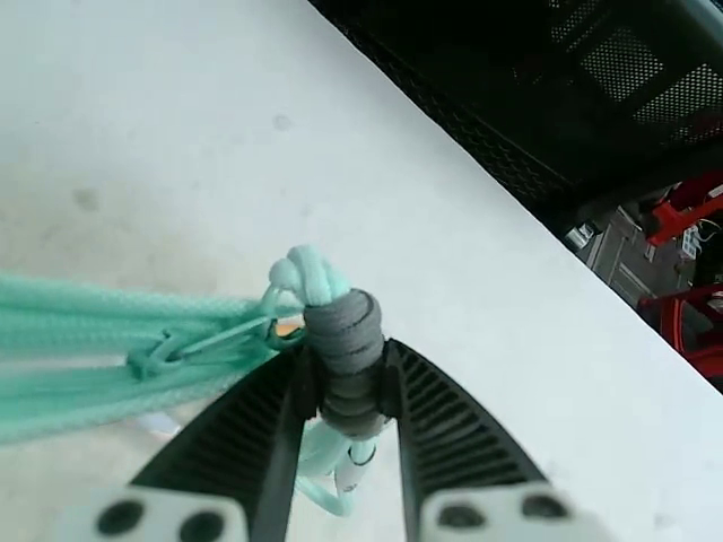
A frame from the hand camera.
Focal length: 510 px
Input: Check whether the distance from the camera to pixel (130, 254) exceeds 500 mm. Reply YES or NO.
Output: NO
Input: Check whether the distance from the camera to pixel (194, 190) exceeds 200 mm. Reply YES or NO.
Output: YES
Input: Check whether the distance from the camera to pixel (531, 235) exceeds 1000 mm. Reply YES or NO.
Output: NO
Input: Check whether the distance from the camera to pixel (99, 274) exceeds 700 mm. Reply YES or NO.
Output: NO
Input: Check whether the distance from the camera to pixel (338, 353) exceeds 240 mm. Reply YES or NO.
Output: NO
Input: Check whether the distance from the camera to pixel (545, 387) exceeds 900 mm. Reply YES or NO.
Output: NO
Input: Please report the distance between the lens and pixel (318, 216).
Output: 353 mm
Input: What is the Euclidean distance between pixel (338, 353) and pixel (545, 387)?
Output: 298 mm
